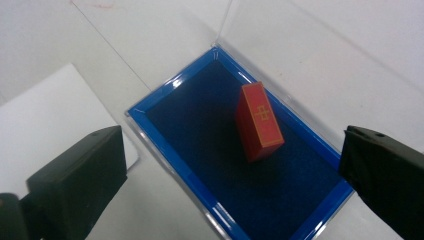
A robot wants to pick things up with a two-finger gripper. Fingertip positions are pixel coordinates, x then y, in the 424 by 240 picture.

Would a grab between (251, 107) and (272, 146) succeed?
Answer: No

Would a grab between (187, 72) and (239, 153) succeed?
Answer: No

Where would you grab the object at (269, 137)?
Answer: [[222, 162], [277, 104]]

